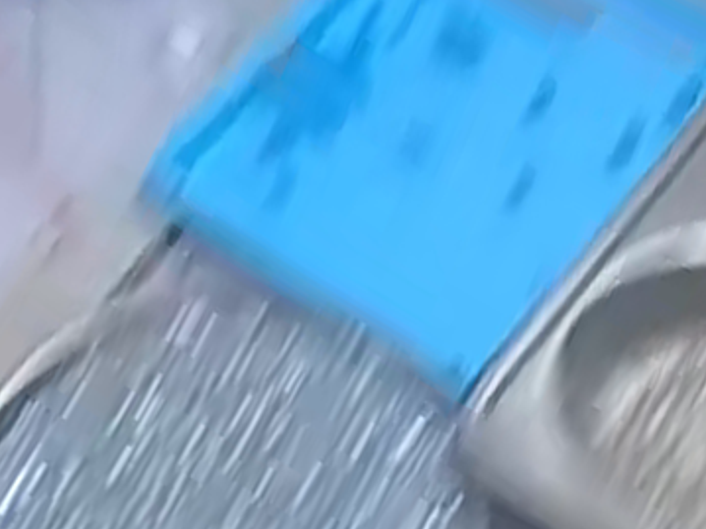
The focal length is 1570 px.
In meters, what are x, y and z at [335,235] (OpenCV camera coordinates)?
(-0.005, -0.009, 0.477)

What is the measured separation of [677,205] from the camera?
0.443 meters

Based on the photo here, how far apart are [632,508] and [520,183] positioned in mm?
110

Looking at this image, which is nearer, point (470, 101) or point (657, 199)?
point (657, 199)

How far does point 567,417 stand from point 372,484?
0.056m

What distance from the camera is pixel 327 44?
19.96 inches

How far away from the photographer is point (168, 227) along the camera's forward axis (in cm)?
48.6

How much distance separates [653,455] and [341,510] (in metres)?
0.087

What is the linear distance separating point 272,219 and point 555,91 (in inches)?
3.84

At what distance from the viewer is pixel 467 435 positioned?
41.4 centimetres

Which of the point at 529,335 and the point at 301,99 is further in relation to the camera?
the point at 301,99

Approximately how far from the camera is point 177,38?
1.719 ft

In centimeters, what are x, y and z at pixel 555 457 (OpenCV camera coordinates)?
(5.5, 5.2, 41.9)

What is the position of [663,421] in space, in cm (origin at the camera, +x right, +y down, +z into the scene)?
(8.7, 4.4, 43.2)

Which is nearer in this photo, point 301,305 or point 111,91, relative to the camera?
point 301,305

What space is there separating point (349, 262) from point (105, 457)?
94 mm

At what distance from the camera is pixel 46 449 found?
0.433 meters

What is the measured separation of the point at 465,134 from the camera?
19.22 inches

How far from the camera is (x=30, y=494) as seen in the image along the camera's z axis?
0.424 metres

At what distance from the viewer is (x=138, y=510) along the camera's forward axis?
1.390 ft

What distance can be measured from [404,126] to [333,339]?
8.4 centimetres
